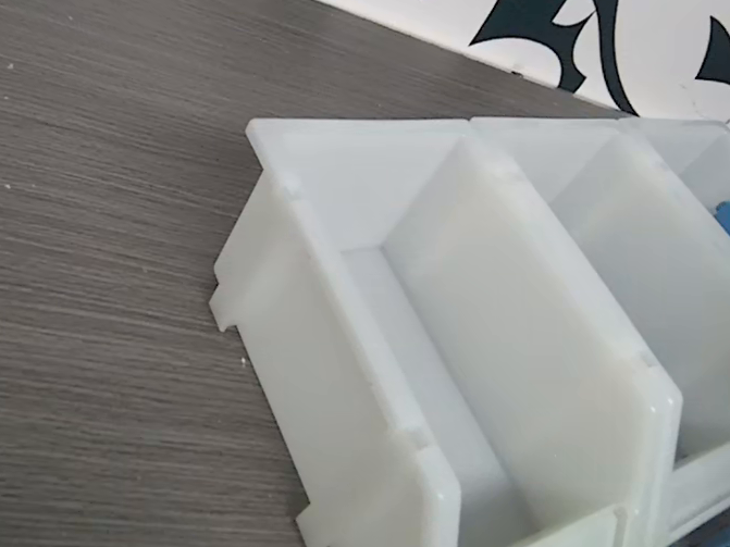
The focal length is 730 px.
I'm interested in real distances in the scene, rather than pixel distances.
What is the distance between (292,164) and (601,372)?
0.461 feet

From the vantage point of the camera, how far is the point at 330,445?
0.849 ft

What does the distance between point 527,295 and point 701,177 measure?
0.252m

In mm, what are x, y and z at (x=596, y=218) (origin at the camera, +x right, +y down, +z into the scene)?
(127, -31, 429)

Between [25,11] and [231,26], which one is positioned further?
[231,26]

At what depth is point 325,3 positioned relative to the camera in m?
0.519

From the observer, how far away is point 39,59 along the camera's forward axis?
346 millimetres

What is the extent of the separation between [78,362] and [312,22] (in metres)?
0.312

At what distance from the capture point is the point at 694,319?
39.6 centimetres

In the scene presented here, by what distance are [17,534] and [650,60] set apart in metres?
0.630

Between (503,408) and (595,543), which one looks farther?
(503,408)

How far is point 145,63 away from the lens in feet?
1.257

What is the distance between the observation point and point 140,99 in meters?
0.364

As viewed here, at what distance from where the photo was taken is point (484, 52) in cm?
63.1

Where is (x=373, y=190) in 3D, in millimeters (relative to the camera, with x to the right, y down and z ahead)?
(2, -36, 333)

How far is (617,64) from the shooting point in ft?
2.194

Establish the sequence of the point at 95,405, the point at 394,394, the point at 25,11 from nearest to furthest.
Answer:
the point at 394,394, the point at 95,405, the point at 25,11

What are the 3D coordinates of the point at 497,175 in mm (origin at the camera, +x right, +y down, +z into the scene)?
(56, -41, 327)

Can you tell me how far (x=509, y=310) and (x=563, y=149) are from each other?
11.2 centimetres

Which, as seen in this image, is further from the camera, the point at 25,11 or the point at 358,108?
the point at 358,108

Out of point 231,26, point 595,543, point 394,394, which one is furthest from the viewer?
point 231,26

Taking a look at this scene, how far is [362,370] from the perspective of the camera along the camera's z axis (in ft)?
0.747

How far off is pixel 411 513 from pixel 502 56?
1.612ft
